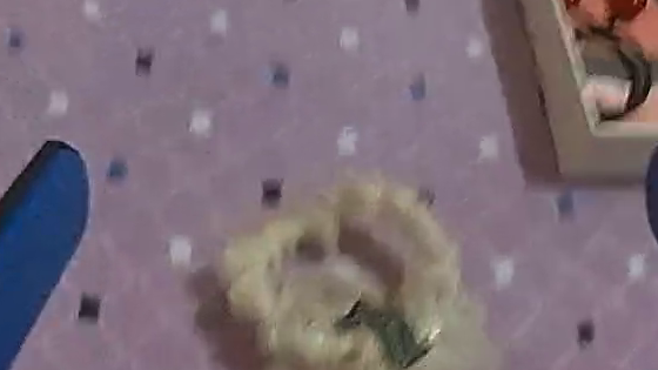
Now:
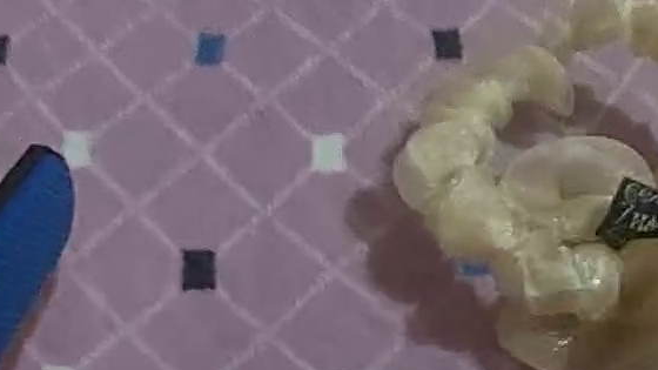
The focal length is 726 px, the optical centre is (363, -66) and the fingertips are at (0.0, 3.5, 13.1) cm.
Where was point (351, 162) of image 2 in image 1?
[193, 255]
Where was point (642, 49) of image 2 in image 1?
[384, 223]
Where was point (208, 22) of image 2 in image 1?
[118, 151]
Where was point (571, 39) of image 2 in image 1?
[340, 205]
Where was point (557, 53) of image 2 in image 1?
[333, 215]
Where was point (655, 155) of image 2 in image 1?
[398, 284]
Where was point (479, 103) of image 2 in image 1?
[278, 235]
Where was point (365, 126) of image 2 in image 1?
[207, 235]
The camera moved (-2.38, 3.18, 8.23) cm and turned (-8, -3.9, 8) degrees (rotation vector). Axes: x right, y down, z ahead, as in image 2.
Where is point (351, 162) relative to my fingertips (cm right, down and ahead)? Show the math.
In image 1: (193, 255)
Lens distortion: too large to triangulate
Depth by eye ≈ 14.4 cm
Right of the camera ≈ -0.2 cm
Down from the camera ≈ 4.7 cm
From the fingertips = (right, down, depth) - fingertips = (-0.2, 4.7, 14.4) - (0.0, 3.5, 13.1) = (-0.2, 1.2, 1.3) cm
Between the fingers? maybe
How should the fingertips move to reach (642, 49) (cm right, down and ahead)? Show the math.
In image 1: (384, 223)
Lens distortion: large, but it has little effect on this depth
With the camera's turn undone = (384, 223) rotated by (8, 3.9, -8) degrees = (463, 104)
Disparity in x = 463 - 642 = -179 px
Pixels from centre = 463 - 363 = 100 px
Depth = (focal length · move right - pixels from centre · move ahead) / disparity = (726 · (-2.38) - 100 · 8.23) / (-179) = (-1727.88 - 823) / (-179) = -2550.88 / (-179) = 14.3 cm
Right of the camera ≈ 5.8 cm
Down from the camera ≈ 2.4 cm
From the fingertips = (right, down, depth) - fingertips = (5.8, 2.4, 14.3) - (0.0, 3.5, 13.1) = (5.8, -1.1, 1.2) cm
Between the fingers? no
